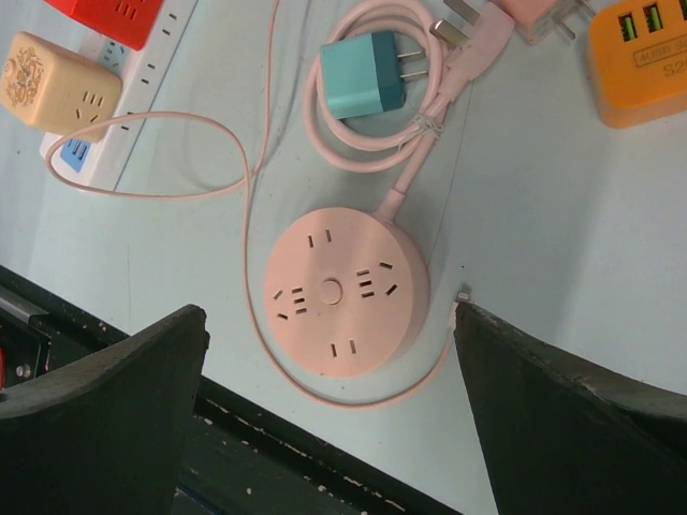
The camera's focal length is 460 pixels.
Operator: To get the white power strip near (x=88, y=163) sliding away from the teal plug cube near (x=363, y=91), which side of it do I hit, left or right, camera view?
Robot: right
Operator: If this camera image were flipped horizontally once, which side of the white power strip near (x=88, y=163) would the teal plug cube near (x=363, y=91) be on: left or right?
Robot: left
